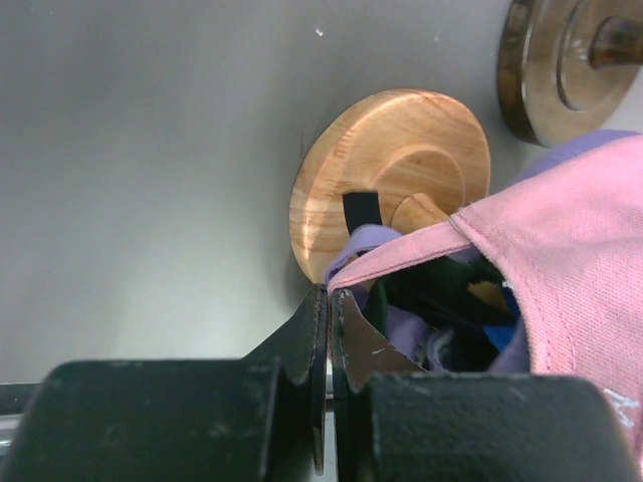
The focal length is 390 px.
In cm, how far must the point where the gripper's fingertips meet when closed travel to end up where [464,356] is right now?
5.9

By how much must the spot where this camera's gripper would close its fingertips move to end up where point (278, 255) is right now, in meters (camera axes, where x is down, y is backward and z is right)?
(-0.010, -0.097, -0.031)

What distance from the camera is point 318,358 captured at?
8.1 centimetres

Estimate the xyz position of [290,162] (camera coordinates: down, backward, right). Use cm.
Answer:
(-4.5, -22.2, -2.0)

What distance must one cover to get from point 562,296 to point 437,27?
0.606 ft

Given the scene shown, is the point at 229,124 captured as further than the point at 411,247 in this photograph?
Yes

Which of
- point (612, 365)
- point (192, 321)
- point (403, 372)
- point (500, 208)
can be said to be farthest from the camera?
point (192, 321)

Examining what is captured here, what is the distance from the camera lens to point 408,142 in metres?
0.218

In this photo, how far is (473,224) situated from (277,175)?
122 mm

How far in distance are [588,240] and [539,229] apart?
0.014m

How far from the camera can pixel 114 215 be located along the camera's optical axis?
191 millimetres

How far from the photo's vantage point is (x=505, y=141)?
11.79 inches

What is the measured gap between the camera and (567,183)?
136mm

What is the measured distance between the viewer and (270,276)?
0.251 metres

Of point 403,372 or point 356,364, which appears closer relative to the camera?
point 403,372

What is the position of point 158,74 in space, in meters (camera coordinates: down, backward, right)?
(-0.074, -0.174, -0.075)

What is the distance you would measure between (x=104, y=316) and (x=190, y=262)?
5.3cm

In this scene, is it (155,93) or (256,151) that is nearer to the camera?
(155,93)

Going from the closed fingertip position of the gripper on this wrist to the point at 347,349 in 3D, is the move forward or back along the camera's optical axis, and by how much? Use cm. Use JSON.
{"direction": "back", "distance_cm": 6.5}

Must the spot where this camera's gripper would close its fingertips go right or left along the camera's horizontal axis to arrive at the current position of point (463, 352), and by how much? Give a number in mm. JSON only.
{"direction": "right", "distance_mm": 52}

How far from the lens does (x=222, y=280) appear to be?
0.236 meters

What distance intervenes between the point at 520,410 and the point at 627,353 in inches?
3.73

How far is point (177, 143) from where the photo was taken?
19.0 centimetres

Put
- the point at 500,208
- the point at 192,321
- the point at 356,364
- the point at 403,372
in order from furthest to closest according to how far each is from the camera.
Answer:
the point at 192,321 > the point at 500,208 > the point at 356,364 > the point at 403,372

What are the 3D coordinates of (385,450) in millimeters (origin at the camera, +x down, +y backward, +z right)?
(16, -30, 5)

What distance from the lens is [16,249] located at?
0.177m

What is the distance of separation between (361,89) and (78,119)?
142mm
